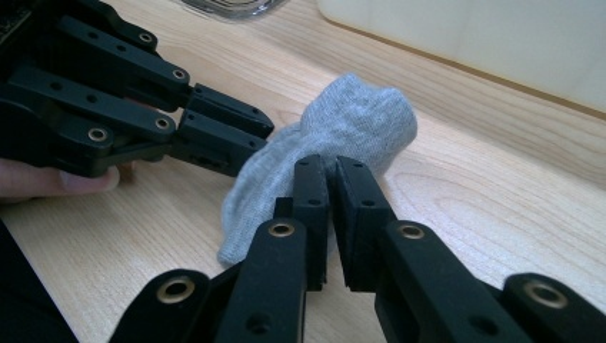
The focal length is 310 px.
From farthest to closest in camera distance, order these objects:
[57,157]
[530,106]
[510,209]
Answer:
[530,106], [510,209], [57,157]

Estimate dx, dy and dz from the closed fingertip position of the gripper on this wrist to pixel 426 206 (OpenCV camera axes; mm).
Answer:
(46, 7, 24)

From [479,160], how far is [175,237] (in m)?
0.15

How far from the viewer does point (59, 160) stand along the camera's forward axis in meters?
0.10

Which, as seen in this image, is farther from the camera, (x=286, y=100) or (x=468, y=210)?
(x=286, y=100)

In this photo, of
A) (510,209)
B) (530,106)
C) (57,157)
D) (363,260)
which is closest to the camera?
(363,260)

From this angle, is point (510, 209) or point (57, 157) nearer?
point (57, 157)

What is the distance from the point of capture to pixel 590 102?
14.5cm

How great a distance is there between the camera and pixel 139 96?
134 mm

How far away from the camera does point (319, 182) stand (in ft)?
0.27

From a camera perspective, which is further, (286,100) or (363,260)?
(286,100)

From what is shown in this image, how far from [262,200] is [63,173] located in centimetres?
8.0

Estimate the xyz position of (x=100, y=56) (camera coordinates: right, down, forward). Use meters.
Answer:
(-0.079, -0.045, 0.120)

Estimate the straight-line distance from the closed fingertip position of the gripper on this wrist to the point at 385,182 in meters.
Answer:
0.04

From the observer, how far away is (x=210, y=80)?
20.3 centimetres

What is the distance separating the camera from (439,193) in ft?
0.46

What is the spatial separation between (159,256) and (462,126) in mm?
159

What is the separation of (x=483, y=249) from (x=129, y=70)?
0.16m

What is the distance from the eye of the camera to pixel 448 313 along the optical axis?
0.154 ft

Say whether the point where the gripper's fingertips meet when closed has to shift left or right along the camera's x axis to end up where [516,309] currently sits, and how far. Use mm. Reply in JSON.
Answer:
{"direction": "right", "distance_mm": 28}

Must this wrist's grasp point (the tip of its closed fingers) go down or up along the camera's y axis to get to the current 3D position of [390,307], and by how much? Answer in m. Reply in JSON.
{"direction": "down", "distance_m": 0.021}

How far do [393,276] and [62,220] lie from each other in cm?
16.8

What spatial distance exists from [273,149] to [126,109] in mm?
53

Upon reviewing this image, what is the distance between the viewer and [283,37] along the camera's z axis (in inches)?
8.58

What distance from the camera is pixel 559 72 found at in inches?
5.68

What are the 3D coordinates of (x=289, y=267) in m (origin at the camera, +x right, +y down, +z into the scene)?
(-0.002, 0.018, 0.058)

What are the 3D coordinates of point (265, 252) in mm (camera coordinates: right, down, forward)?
(-7, 16, 62)
